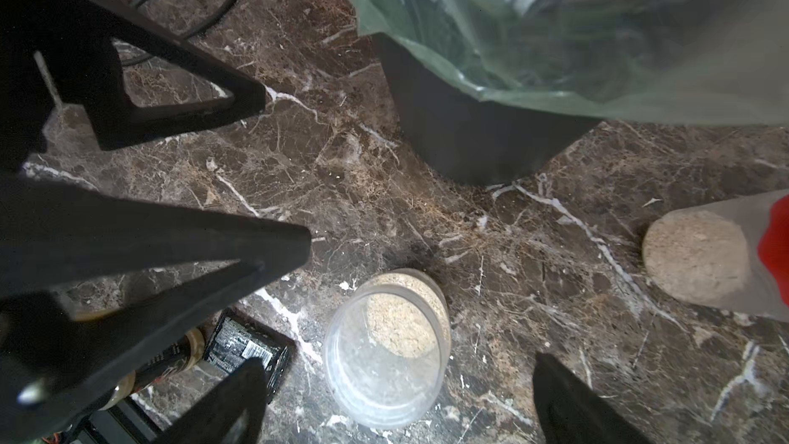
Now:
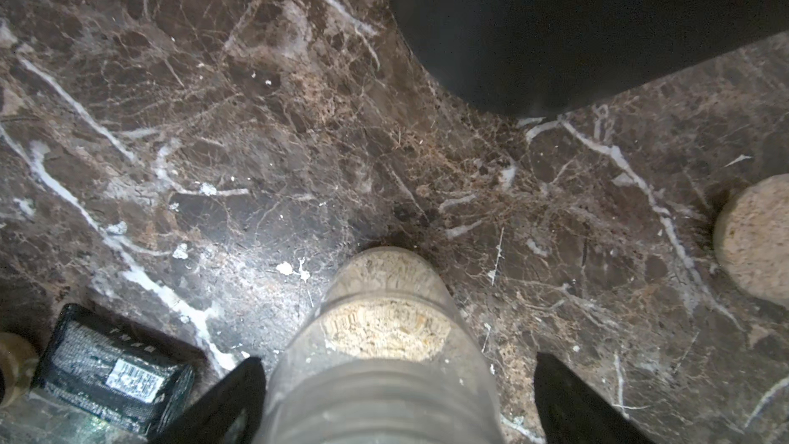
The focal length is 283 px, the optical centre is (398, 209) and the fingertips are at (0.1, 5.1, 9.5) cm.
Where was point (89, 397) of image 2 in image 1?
[232, 364]
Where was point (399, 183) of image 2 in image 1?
[413, 229]
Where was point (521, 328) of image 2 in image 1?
[503, 327]
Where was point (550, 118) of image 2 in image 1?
[507, 184]
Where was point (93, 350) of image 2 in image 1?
[237, 333]
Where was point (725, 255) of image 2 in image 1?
[649, 270]
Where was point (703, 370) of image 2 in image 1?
[659, 366]
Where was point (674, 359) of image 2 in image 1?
[631, 355]
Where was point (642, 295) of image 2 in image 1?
[594, 303]
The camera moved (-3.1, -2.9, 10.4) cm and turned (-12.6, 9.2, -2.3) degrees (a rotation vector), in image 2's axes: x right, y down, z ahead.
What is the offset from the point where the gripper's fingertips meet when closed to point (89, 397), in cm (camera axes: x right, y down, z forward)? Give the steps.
In image 1: (232, 364)
Lens distortion: small
With the camera's turn undone = (232, 364) rotated by (12.6, -9.2, 2.3) degrees = (178, 295)
Parallax in y = 295 - 397 = -102 px
Pixels from centre = 295 - 209 = 86 px
Depth = (focal length * move down - pixels from centre * move ahead) / parallax = (283 * (-2.9) - 86 * 10.4) / (-102) = (-820.7 - 894.4) / (-102) = -1715.1 / (-102) = 16.8 cm
Right of the camera: about -18.4 cm
Down from the camera: about 10.4 cm
From the fingertips = (right, down, depth) - fingertips = (-18.4, 10.4, 16.8) - (0.1, 5.1, 9.5) = (-18.5, 5.3, 7.3) cm
Between the fingers? no
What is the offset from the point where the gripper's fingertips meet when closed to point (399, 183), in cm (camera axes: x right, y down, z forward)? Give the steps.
In image 1: (413, 229)
Lens distortion: small
With the camera's turn undone = (413, 229) rotated by (12.6, -9.2, 2.3) degrees = (368, 166)
Parallax in x = 368 - 399 = -31 px
Pixels from centre = 368 - 398 = -30 px
Depth = (focal length * move right - pixels from centre * move ahead) / parallax = (283 * (-3.1) - (-30) * 10.4) / (-31) = (-877.3 - (-312)) / (-31) = -565.3 / (-31) = 18.2 cm
Right of the camera = (x - centre x) * depth / focal length = (399 - 398) * 18.2 / 283 = 0.1 cm
Down from the camera = (y - centre y) * depth / focal length = (183 - 209) * 18.2 / 283 = -1.7 cm
From the fingertips = (right, down, depth) - fingertips = (0.1, -1.7, 18.2) - (0.1, 5.1, 9.5) = (0.0, -6.8, 8.7) cm
Between the fingers? no
